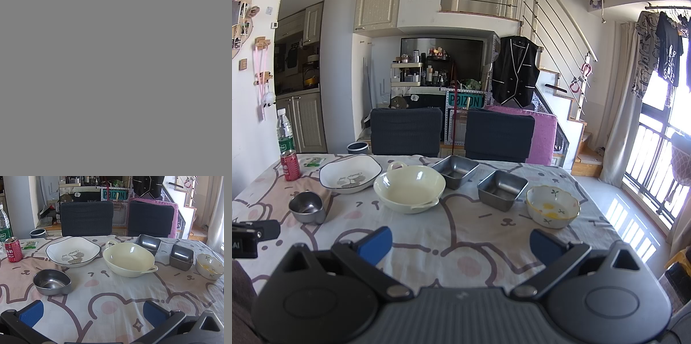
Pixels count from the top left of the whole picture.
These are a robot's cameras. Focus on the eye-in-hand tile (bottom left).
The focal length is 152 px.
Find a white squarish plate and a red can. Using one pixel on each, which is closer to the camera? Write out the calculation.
White squarish plate: at (73, 251), depth ~ 59.9 cm
Red can: at (13, 252), depth ~ 52.3 cm
Comparison: 52.3 < 59.9
Answer: red can
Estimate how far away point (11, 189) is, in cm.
175.1
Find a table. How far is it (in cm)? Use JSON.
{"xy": [114, 301], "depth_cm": 39.8}
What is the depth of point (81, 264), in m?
0.519
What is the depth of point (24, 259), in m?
0.566
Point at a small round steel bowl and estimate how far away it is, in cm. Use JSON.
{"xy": [52, 282], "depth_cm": 44.2}
